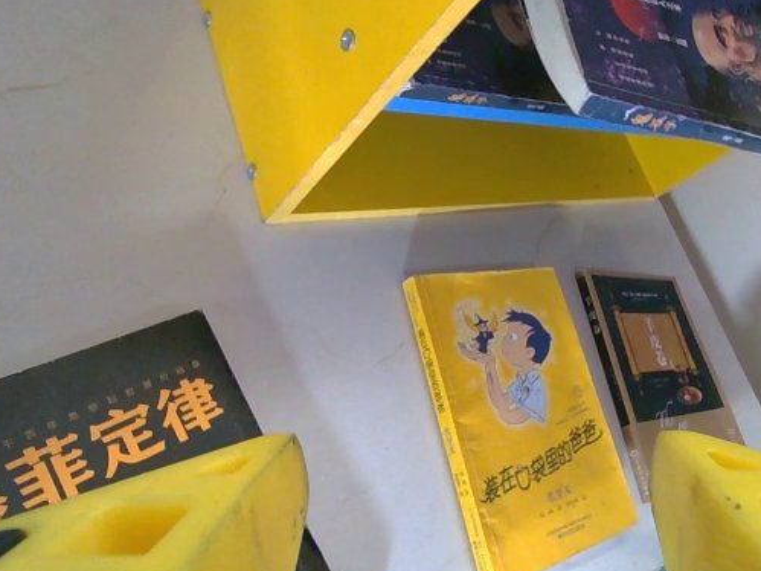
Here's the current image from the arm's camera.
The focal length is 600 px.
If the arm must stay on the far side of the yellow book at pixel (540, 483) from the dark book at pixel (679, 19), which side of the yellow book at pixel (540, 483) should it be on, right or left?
Left.

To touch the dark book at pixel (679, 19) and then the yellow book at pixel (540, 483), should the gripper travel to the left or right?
Left.

